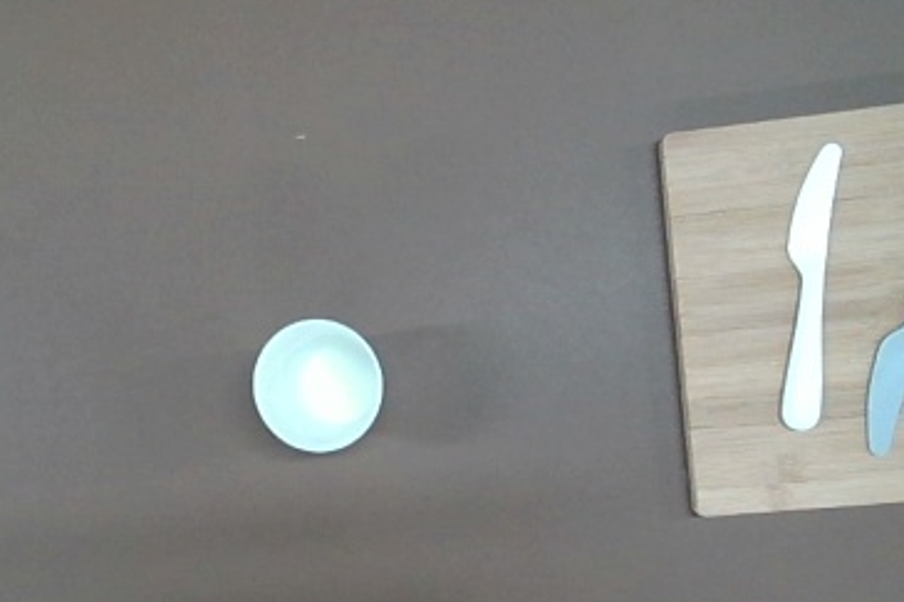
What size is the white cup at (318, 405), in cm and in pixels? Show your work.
True size ≈ 7.7 cm
Endpoints: (318, 320), (318, 452)
Size in pixels = 452 - 320 = 132 px
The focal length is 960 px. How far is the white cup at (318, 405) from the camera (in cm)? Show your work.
Distance = focal length · true size / size in pixels = 960 · 7.7 / 132 = 56.0 cm
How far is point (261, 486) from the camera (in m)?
0.646
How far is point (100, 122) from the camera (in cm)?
65.5
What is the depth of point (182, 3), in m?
0.645
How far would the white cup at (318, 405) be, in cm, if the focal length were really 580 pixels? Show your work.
Distance = focal length · true size / size in pixels = 580 · 7.7 / 132 = 33.8 cm
